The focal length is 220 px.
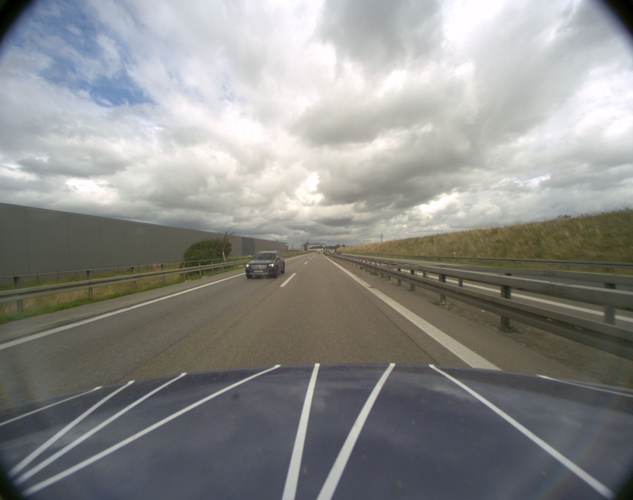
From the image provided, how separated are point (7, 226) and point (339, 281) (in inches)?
2704

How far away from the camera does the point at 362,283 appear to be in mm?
11381

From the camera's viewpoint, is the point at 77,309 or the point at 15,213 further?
the point at 15,213

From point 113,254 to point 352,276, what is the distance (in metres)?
78.7

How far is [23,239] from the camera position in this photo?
4519cm

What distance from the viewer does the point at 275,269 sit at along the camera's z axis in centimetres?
1313

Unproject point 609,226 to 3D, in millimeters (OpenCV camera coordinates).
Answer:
(29158, -2561, 22186)

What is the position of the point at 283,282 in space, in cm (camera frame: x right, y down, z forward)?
(-185, 164, 1217)

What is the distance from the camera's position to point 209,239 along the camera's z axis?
91.2 ft

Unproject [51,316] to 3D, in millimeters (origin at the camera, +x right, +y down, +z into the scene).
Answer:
(-8025, 1925, 6704)

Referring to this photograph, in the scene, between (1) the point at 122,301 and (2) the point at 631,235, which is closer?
(1) the point at 122,301

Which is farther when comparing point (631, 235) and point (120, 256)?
point (120, 256)

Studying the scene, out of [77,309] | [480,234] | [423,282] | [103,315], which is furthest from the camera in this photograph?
[480,234]

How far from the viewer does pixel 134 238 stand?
71266 mm

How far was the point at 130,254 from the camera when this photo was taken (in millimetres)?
69633

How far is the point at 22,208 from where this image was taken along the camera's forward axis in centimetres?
4504

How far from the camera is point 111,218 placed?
2519 inches

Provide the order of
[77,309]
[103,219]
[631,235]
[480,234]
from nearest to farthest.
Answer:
[77,309] → [631,235] → [480,234] → [103,219]

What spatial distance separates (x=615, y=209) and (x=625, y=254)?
30.9ft

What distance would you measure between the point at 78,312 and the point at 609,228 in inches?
1559

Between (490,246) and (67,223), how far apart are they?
87.9 metres

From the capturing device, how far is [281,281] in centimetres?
1250

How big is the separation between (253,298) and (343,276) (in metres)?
7.31
